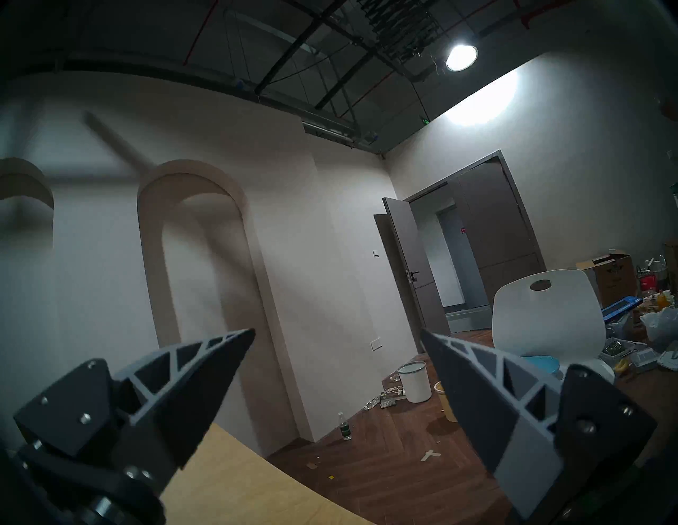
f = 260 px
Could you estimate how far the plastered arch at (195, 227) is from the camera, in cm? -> Around 183.4 centimeters.
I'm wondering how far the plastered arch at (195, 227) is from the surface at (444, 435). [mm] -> 2143 millimeters
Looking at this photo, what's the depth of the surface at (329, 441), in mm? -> About 1674 millimeters from the camera.
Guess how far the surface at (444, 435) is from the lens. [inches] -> Depth: 53.5 inches.
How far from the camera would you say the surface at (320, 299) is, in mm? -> Looks like 2168 millimeters.
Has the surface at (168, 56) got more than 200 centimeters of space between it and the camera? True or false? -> true
